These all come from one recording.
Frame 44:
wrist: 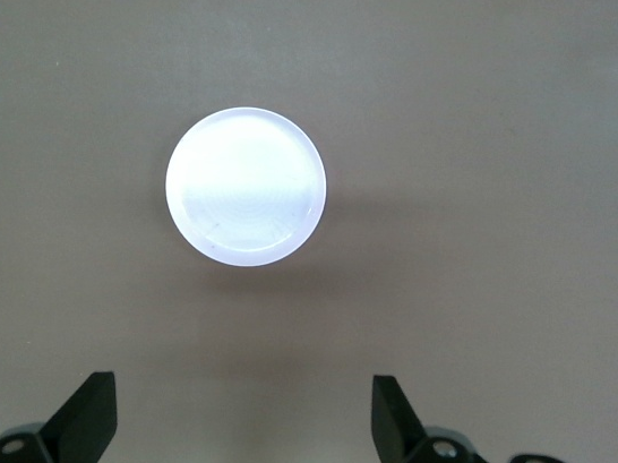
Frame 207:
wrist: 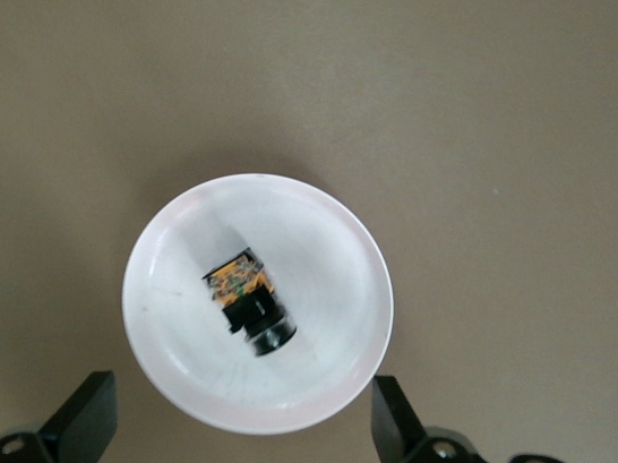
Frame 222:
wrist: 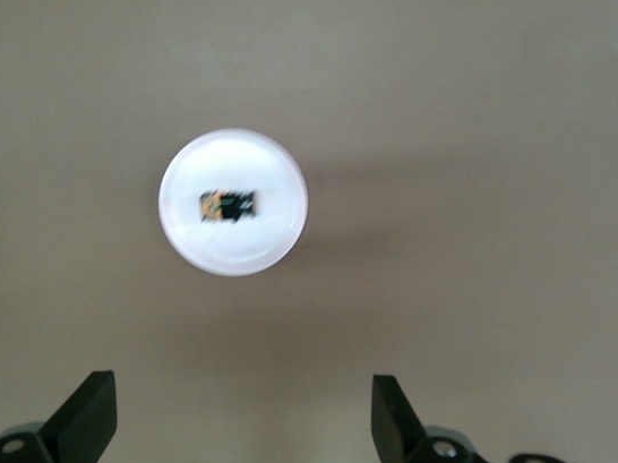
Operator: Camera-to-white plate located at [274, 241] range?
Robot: about 56.6 cm
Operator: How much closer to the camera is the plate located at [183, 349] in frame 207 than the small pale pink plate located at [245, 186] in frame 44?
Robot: 19.8 cm
